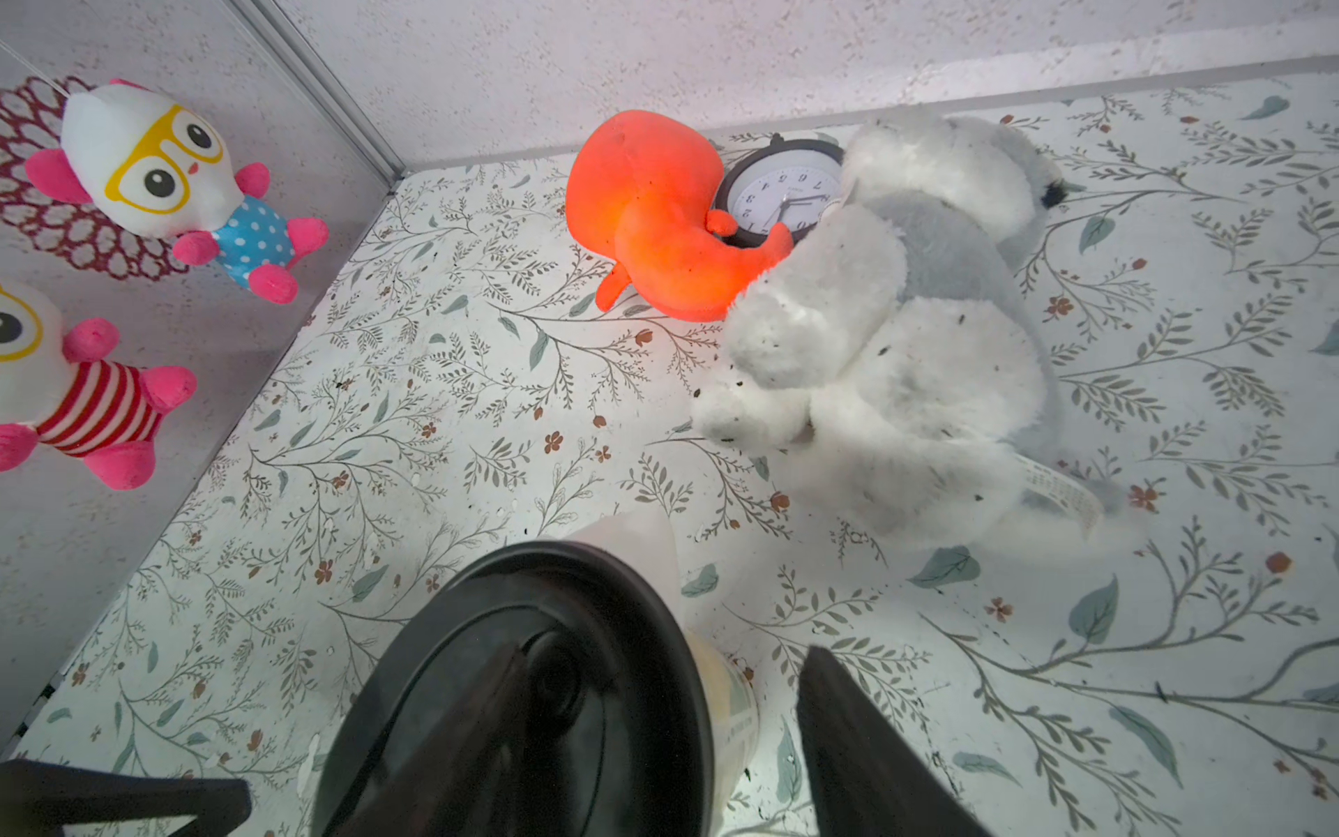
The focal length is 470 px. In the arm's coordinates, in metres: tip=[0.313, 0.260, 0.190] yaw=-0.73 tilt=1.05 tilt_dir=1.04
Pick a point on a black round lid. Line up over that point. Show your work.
Black round lid: pixel (616, 751)
Spot straight below the gripper: (679, 680)
Offset right in the image ≈ -0.011 m
Offset up in the image ≈ -0.011 m
Image right, in the arm's axes = (cos(yaw), sin(yaw)) = (cos(-0.73), sin(-0.73)) = (0.745, -0.667)
Image up, in the arm's axes = (-sin(yaw), cos(yaw)) = (0.667, 0.745)
Move = offset right × image right + offset up × image up = -0.011 × (0.745, -0.667) + (-0.011) × (0.667, 0.745) = (-0.016, -0.001) m
Goal = tip + move = (0.313, 0.260) + (-0.016, -0.001) = (0.297, 0.259) m
Length of the move = √((-0.016)² + (-0.001)²) = 0.016 m
Lined up already (within 0.02 m)? 0.016 < 0.02, so yes
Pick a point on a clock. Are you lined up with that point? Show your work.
Clock: pixel (783, 184)
Spot straight below the gripper: (679, 680)
Offset right in the image ≈ 0.046 m
Offset up in the image ≈ 0.332 m
Image right, in the arm's axes = (cos(yaw), sin(yaw)) = (cos(-0.73), sin(-0.73)) = (0.745, -0.667)
Image up, in the arm's axes = (-sin(yaw), cos(yaw)) = (0.667, 0.745)
Move = offset right × image right + offset up × image up = 0.046 × (0.745, -0.667) + 0.332 × (0.667, 0.745) = (0.256, 0.217) m
Goal = tip + move = (0.313, 0.260) + (0.256, 0.217) = (0.569, 0.477) m
Length of the move = √(0.256² + 0.217²) = 0.336 m
Lined up (within 0.02 m)? 0.336 ≥ 0.02, so no
